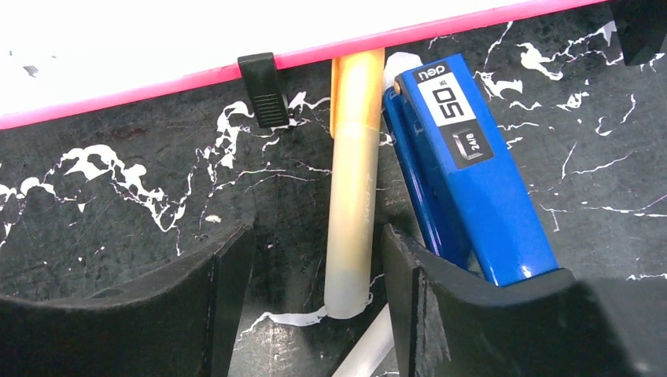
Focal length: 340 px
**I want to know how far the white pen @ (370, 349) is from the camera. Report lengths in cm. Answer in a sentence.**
From where the picture was taken, the white pen @ (370, 349) is about 15.2 centimeters away.

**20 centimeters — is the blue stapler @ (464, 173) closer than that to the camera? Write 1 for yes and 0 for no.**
1

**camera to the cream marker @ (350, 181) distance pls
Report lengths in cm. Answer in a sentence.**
The depth of the cream marker @ (350, 181) is 14.2 centimeters.

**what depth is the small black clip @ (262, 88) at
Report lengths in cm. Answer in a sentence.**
Looking through the camera, the small black clip @ (262, 88) is about 12.9 centimeters away.

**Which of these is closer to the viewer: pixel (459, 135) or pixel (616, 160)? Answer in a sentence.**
Depth-wise, of pixel (459, 135) and pixel (616, 160), the nearer is pixel (459, 135).

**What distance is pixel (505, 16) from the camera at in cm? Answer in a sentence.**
The camera depth at pixel (505, 16) is 12.3 centimeters.

